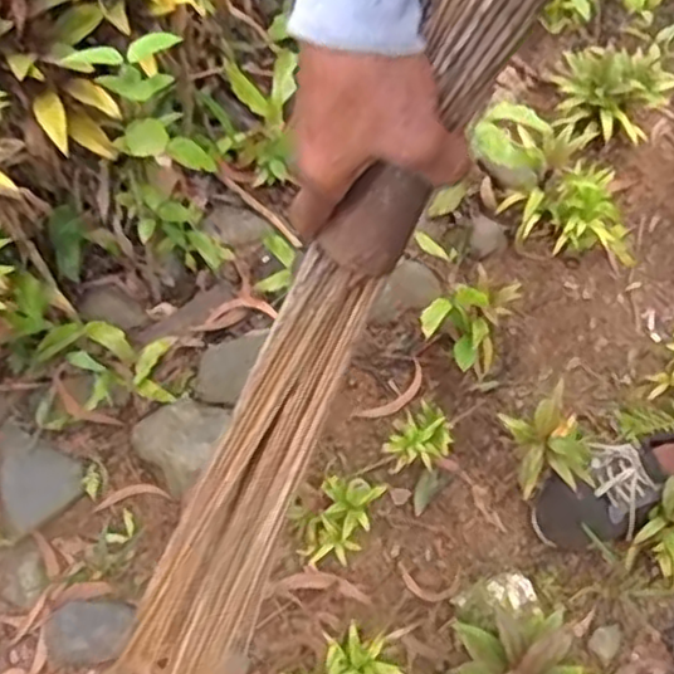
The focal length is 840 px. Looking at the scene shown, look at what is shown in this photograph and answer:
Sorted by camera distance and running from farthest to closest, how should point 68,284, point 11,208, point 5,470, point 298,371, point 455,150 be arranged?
point 68,284 > point 5,470 > point 11,208 > point 298,371 > point 455,150

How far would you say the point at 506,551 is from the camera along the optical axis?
3.267 feet

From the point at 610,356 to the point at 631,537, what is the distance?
0.270 m

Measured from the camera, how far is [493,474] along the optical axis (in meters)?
1.052

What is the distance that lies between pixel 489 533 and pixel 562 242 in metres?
0.432

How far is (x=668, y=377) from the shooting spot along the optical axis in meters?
1.062

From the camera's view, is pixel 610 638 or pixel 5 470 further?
pixel 5 470

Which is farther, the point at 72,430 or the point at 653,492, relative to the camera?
the point at 72,430

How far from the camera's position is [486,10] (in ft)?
1.257

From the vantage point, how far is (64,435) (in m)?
1.100

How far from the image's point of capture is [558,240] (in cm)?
118.8

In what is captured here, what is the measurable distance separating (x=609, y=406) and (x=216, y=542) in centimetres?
63.1

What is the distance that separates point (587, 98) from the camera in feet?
4.119

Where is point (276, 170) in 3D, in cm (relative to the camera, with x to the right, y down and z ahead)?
(-8.4, -23.1, 119.5)

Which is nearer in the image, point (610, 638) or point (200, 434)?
point (610, 638)

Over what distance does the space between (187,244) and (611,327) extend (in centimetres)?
58.2

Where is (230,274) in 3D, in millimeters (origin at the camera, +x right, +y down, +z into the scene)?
(-148, -86, 1200)

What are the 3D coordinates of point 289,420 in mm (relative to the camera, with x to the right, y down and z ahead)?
(-30, 55, 550)

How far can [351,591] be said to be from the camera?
38.14 inches

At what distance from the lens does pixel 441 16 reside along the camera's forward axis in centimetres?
39.1

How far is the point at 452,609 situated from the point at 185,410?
408 mm

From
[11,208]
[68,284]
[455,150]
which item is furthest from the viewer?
[68,284]

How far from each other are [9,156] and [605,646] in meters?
0.824
